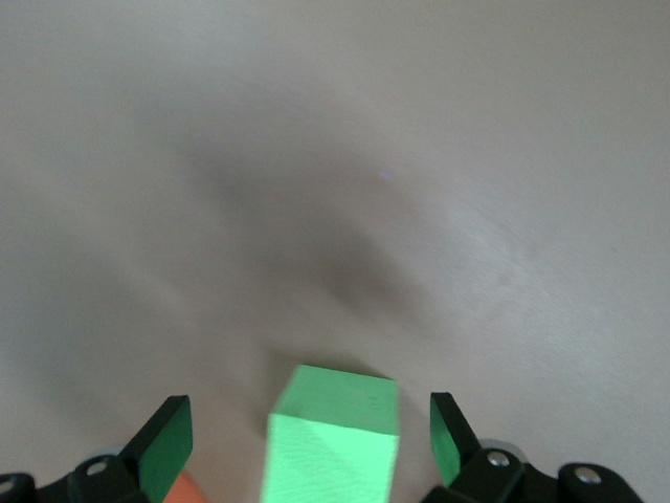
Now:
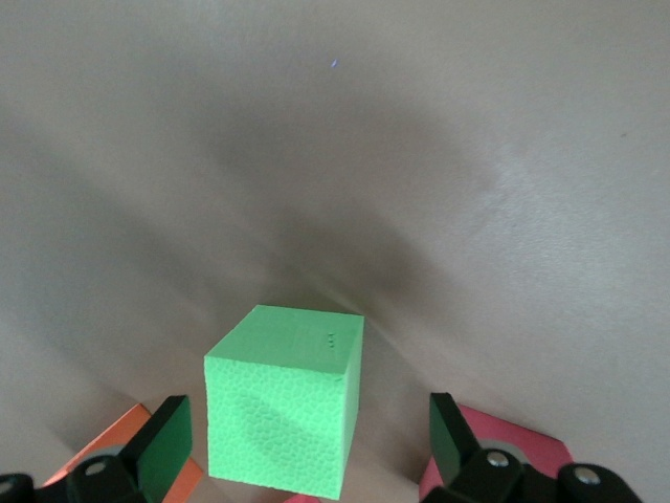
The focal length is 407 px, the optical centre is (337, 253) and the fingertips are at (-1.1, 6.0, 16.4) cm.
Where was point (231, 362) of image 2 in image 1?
[295, 419]
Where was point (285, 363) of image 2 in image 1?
[341, 422]
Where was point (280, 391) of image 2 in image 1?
[337, 447]
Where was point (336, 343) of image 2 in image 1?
[379, 405]
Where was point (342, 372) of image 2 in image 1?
[391, 433]
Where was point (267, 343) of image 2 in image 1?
[322, 403]
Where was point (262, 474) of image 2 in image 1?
out of view
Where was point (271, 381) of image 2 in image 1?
[330, 439]
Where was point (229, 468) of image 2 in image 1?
out of view
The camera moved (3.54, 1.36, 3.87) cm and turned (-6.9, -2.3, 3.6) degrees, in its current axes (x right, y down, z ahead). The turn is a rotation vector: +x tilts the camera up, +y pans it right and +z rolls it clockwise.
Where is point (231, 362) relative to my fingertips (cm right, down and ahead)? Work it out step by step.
Match in image 1: (295, 419)
Lens distortion: small
Without the rotation = (295, 419) rotated by (6.9, 2.3, -3.6) degrees = (321, 366)
Parallax in x = 321 - 231 = 90 px
Pixels from centre = 321 - 337 = -16 px
Depth = (focal length * move right - pixels from centre * move ahead) / parallax = (407 * 3.54 - (-16) * 3.87) / 90 = (1440.78 - (-61.92)) / 90 = 1502.7 / 90 = 16.7 cm
Right of the camera = (x - centre x) * depth / focal length = (231 - 337) * 16.7 / 407 = -4.3 cm
Down from the camera = (y - centre y) * depth / focal length = (362 - 253) * 16.7 / 407 = 4.5 cm
From the fingertips = (right, down, depth) - fingertips = (-4.3, 4.5, 16.7) - (-1.1, 6.0, 16.4) = (-3.2, -1.5, 0.3) cm
Would the fingertips close on that exact spot? maybe
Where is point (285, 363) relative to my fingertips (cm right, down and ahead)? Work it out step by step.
Match in image 1: (341, 422)
Lens distortion: small
Without the rotation = (341, 422) rotated by (6.9, 2.3, -3.6) degrees = (366, 366)
Parallax in x = 366 - 285 = 81 px
Pixels from centre = 366 - 337 = 29 px
Depth = (focal length * move right - pixels from centre * move ahead) / parallax = (407 * 3.54 - 29 * 3.87) / 81 = (1440.78 - 112.23) / 81 = 1328.55 / 81 = 16.4 cm
Right of the camera = (x - centre x) * depth / focal length = (285 - 337) * 16.4 / 407 = -2.1 cm
Down from the camera = (y - centre y) * depth / focal length = (363 - 253) * 16.4 / 407 = 4.4 cm
From the fingertips = (right, down, depth) - fingertips = (-2.1, 4.4, 16.4) - (-1.1, 6.0, 16.4) = (-1.0, -1.6, 0.0) cm
Would the fingertips close on that exact spot? maybe
